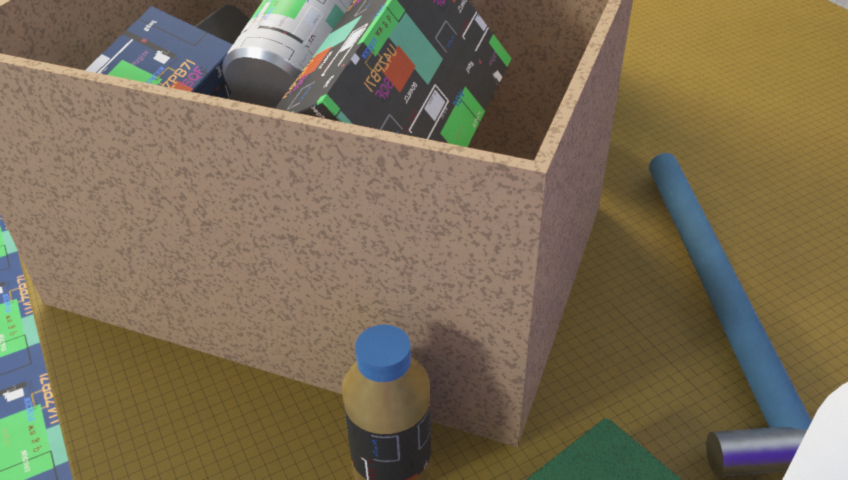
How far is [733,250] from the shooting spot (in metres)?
0.66

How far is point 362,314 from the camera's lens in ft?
1.60

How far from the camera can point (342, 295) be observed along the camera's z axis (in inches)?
19.05

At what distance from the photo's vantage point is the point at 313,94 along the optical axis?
0.44 meters

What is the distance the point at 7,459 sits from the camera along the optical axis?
4.495ft

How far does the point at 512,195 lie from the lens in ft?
1.27

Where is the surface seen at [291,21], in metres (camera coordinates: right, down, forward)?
(-0.083, -0.137, 0.506)

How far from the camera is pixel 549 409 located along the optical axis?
0.54 metres

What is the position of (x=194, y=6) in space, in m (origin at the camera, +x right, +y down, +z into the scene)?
(-0.202, -0.205, 0.707)

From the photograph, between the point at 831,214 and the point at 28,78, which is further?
the point at 831,214

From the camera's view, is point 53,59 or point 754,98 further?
point 754,98

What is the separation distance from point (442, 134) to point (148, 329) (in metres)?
0.27

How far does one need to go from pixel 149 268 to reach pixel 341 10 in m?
0.21

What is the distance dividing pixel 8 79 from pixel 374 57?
0.21 m

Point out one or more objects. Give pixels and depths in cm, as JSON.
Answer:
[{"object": "bottle", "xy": [387, 408], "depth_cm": 43.9}]

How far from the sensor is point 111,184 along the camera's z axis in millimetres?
496

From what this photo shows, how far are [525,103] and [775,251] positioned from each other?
0.24 metres

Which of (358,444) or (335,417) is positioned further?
(335,417)
